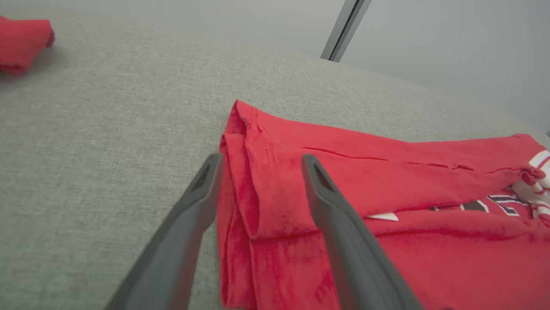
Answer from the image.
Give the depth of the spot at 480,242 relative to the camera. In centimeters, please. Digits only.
17.0

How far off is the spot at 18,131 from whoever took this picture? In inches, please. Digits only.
5.1

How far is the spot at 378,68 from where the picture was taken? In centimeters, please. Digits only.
70.6

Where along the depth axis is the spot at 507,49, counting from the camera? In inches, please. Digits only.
25.9

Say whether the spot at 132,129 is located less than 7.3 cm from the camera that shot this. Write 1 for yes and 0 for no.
0

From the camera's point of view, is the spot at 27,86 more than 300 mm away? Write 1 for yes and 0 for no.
0

